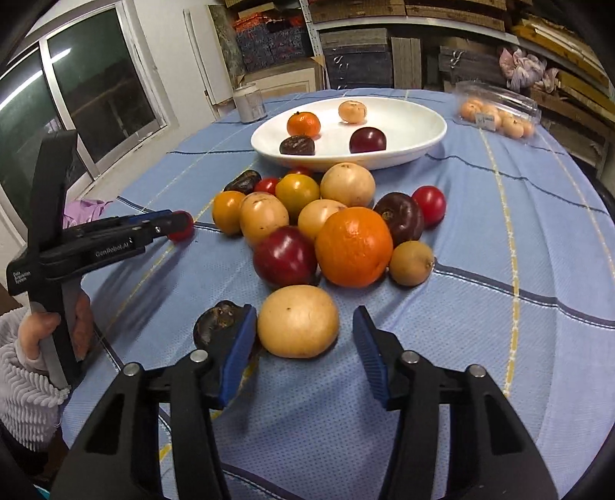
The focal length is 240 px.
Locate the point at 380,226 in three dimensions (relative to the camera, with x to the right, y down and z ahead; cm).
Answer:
(4.2, -1.5, 12.5)

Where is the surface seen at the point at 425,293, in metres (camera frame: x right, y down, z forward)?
(0.077, 0.025, 0.133)

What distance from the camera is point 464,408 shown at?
0.159 feet

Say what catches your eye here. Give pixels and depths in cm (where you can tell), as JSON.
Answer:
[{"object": "pale yellow fruit", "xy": [298, 321], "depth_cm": 11.1}, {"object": "table", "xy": [519, 346]}, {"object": "white plate", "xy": [419, 150], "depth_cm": 18.8}]

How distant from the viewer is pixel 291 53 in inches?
44.02

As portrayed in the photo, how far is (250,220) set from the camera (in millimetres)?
161

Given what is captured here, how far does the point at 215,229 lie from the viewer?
225 mm

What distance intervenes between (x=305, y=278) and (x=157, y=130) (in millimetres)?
1549

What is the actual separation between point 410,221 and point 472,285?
6.2 centimetres

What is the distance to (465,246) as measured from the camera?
14.7 centimetres

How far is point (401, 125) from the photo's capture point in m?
0.286

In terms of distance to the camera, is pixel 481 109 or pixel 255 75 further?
pixel 255 75

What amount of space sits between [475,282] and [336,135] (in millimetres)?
261

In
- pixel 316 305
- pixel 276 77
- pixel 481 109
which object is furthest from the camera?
pixel 276 77

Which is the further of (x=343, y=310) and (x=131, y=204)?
(x=131, y=204)

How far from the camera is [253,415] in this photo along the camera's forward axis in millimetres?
106

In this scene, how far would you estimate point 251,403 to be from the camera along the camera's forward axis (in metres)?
0.111

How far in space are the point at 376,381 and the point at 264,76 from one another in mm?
1678
